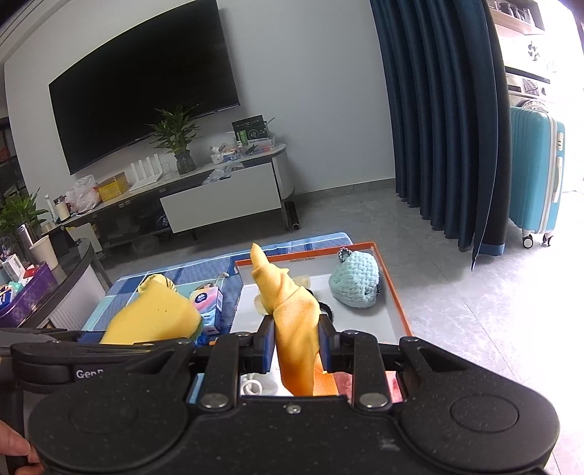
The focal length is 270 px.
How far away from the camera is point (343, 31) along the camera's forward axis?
1217 mm

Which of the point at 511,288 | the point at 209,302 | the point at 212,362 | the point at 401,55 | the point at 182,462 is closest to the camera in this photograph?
the point at 182,462

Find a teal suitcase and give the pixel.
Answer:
(537, 172)

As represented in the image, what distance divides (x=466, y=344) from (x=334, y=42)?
5.512 ft

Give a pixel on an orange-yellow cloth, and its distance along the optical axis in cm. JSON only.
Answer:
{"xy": [292, 322], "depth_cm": 13.0}

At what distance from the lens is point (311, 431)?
4.7cm

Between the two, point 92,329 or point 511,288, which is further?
point 511,288

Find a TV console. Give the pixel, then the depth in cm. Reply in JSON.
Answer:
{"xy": [219, 197], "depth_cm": 128.3}

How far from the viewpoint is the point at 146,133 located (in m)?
1.395

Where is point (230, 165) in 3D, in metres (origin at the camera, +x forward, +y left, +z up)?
(1.277, 0.316, 0.449)

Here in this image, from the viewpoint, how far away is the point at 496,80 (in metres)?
0.549

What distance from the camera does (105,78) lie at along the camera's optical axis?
1161 mm

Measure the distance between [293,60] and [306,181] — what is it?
80.5cm

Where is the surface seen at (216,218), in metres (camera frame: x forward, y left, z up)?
(1.342, 0.397, 0.190)

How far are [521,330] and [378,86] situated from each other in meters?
1.524

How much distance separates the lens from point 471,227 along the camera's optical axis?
3.152ft

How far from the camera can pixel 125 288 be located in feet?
1.821

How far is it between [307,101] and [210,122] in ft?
1.981

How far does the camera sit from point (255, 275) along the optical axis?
0.145m

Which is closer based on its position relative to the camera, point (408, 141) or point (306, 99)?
point (408, 141)
